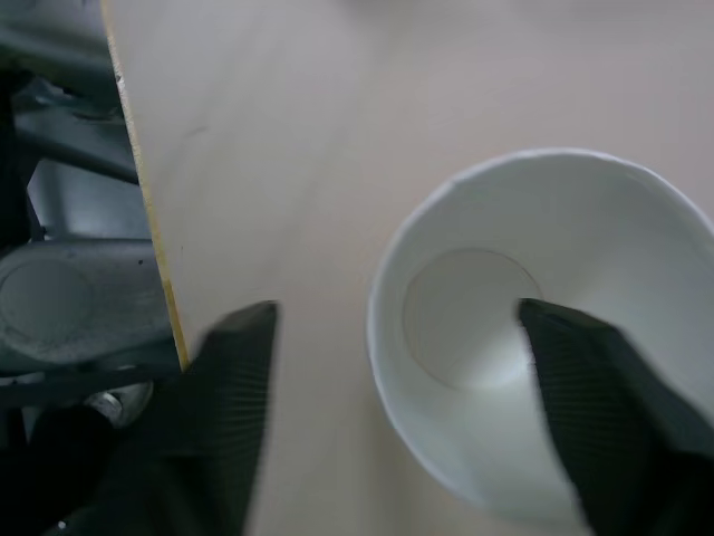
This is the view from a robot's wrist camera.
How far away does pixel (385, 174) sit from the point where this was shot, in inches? Depth: 6.9 inches.
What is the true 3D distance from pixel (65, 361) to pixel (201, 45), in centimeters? It comes to 24.6 centimeters.
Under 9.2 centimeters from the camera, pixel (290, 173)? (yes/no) no
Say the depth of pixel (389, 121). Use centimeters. I'd estimate 17.8 centimeters.
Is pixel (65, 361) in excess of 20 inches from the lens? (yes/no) no
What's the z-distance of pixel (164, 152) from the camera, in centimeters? Depth: 18.3 centimeters.
